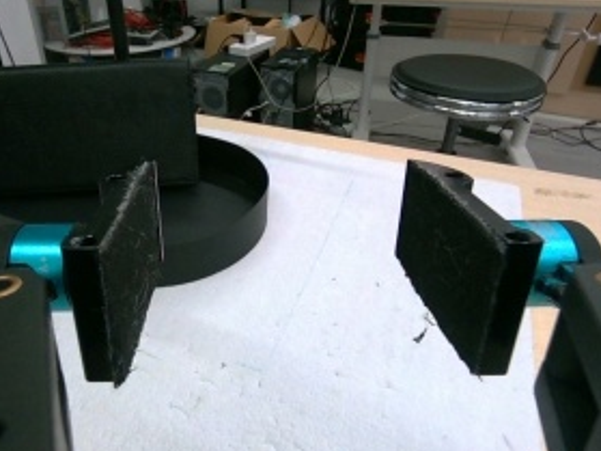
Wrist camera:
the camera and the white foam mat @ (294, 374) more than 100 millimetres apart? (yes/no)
Yes.
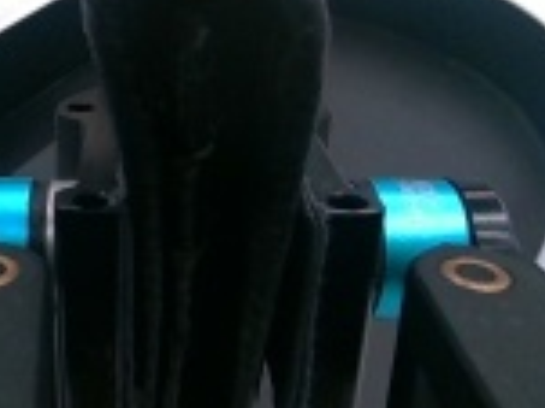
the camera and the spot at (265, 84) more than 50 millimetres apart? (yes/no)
Yes.
